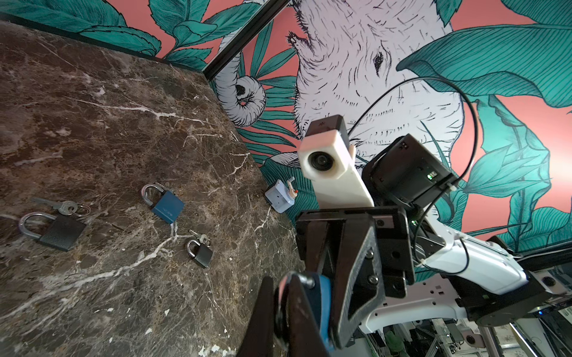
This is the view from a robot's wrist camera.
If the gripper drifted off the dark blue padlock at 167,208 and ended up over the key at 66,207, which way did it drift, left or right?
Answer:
Left.
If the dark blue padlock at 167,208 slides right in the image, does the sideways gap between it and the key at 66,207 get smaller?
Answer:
No.
